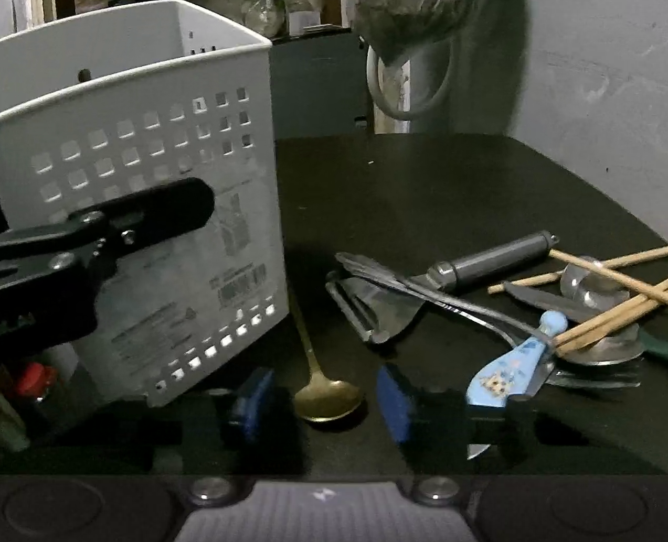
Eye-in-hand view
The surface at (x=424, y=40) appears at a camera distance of 43.8cm.
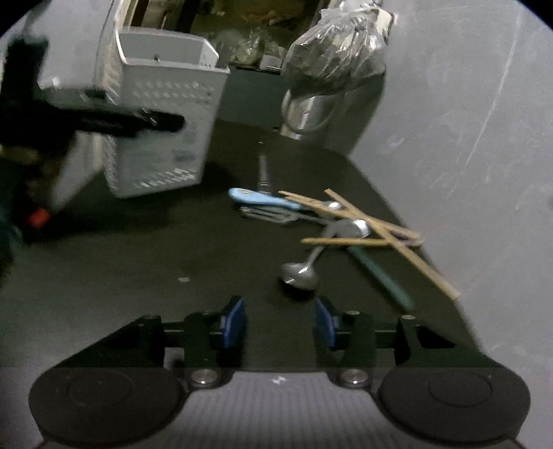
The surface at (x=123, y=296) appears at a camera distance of 15.4cm.
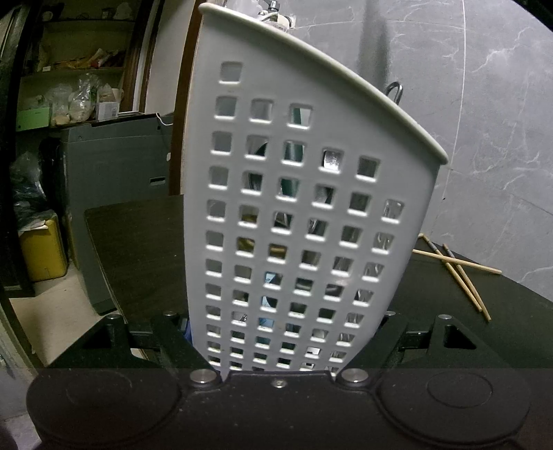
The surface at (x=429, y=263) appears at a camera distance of 34.4cm.
